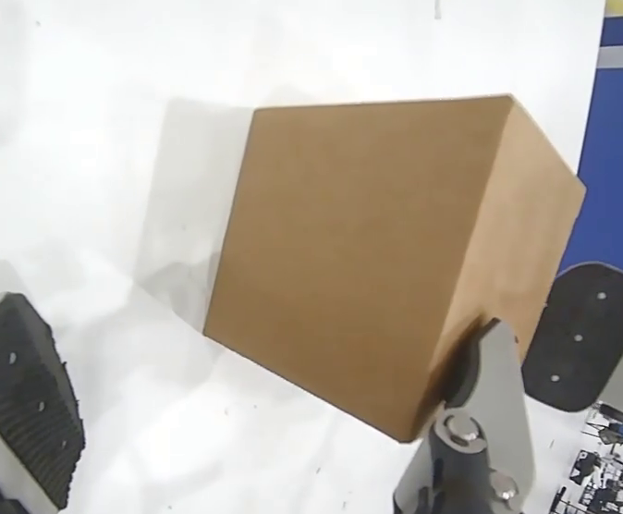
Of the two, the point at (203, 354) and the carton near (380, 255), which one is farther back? The point at (203, 354)
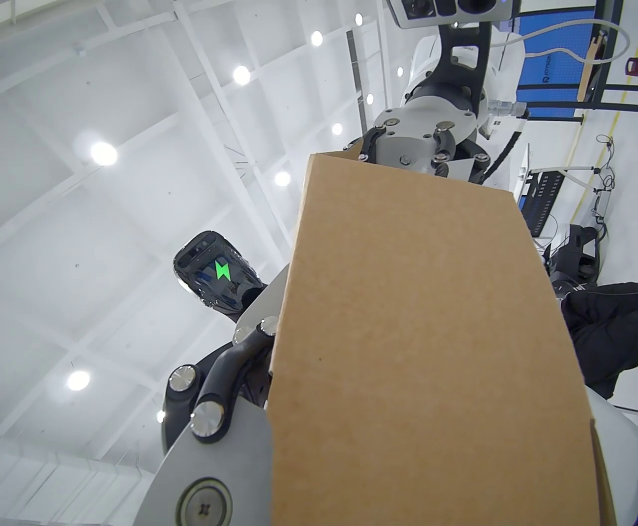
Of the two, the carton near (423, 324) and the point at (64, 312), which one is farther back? The point at (64, 312)
